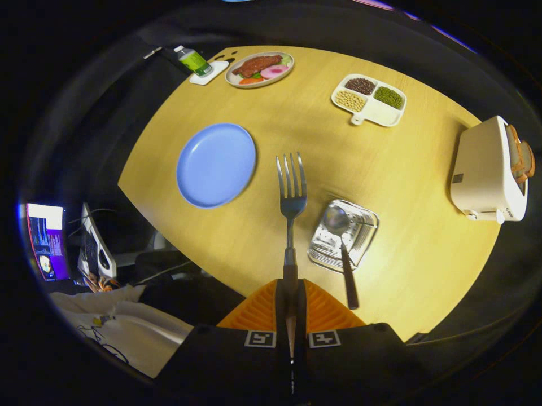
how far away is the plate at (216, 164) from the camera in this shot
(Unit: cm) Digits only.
38.7
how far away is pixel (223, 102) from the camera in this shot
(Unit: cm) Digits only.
42.1
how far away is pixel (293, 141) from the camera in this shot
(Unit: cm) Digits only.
35.2
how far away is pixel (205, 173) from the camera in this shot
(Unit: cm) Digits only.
39.3
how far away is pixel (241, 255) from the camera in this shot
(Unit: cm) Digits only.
35.5
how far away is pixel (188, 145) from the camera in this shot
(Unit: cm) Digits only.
39.0
